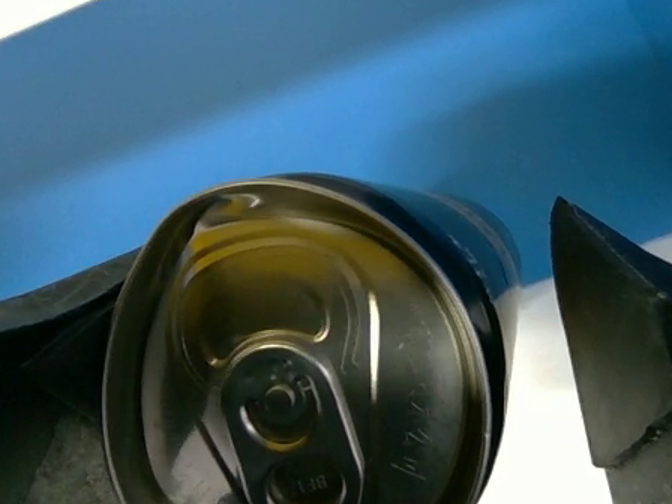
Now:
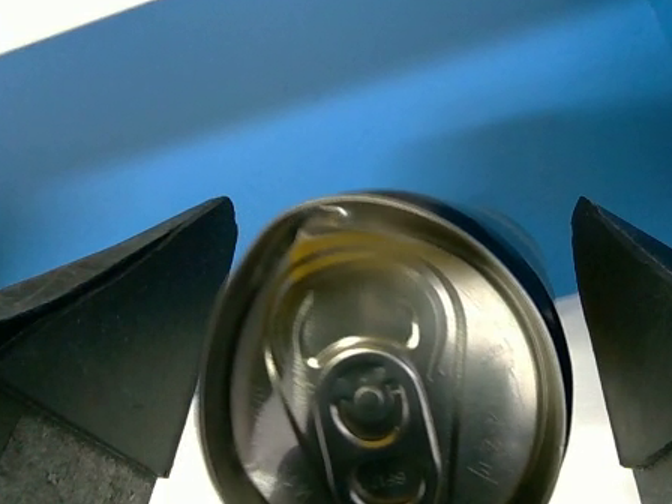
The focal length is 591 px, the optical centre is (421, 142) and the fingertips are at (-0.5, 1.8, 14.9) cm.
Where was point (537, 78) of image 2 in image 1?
[502, 55]
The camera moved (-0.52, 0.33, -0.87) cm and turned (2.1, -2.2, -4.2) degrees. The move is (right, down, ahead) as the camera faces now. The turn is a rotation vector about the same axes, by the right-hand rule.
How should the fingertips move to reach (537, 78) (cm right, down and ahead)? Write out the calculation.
Same point in image 1: (502, 55)
Lens distortion: small
Without the rotation = (502, 55) rotated by (-2.1, 2.2, 4.2) degrees = (530, 84)
Disparity in x = 530 - 537 = -7 px, too small to triangulate
Depth ≈ 24.3 cm
Right of the camera = (x - centre x) * depth / focal length = (537 - 421) * 24.3 / 591 = 4.8 cm
Down from the camera = (y - centre y) * depth / focal length = (78 - 142) * 24.3 / 591 = -2.6 cm
From the fingertips = (right, down, depth) - fingertips = (4.8, -2.6, 24.3) - (-0.5, 1.8, 14.9) = (5.3, -4.4, 9.4) cm
Between the fingers? no
